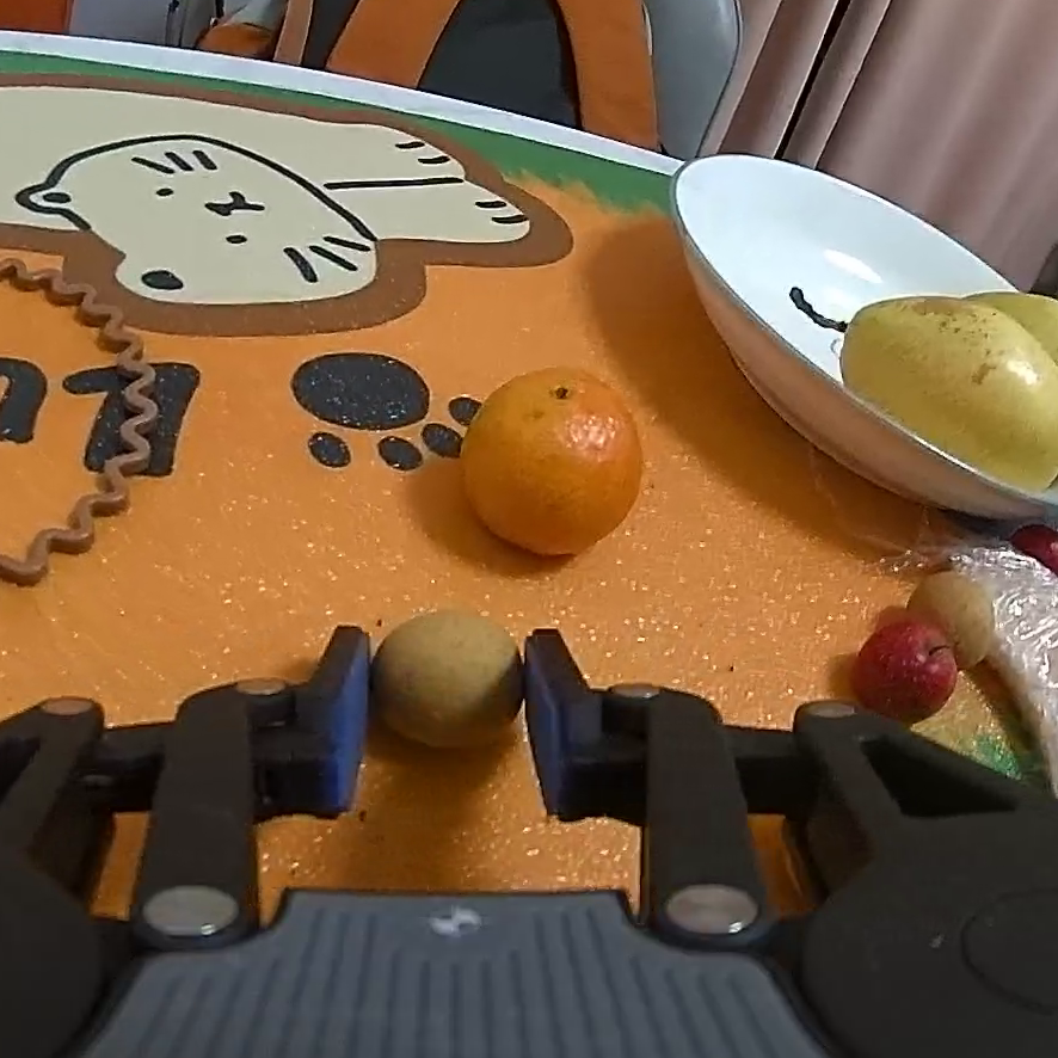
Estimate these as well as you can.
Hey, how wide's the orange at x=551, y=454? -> The orange at x=551, y=454: about 41 mm.
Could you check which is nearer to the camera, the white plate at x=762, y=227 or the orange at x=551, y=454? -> Looks like the orange.
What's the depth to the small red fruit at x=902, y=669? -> It's roughly 185 mm from the lens.
